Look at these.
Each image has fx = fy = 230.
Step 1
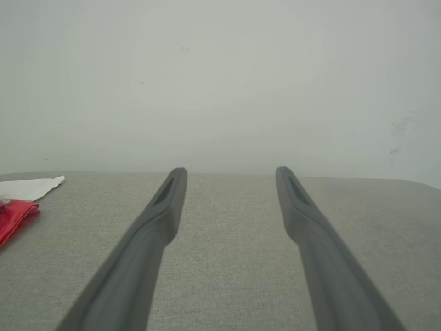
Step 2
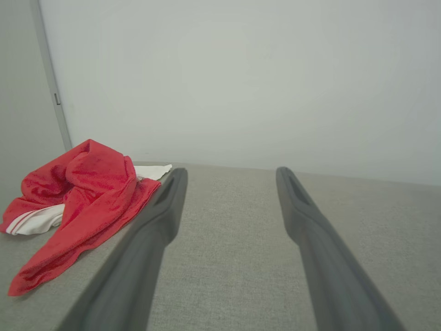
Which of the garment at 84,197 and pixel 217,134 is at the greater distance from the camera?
Pixel 217,134 is further away.
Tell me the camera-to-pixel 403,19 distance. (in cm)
It's 50.8 centimeters away.
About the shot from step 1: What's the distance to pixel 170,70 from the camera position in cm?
That's 57.7 centimeters.
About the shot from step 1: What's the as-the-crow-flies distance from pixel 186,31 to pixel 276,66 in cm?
About 24.9 centimeters, straight-line.
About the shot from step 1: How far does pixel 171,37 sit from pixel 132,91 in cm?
It comes to 16.7 centimeters.
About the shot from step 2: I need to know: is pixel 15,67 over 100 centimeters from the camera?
No
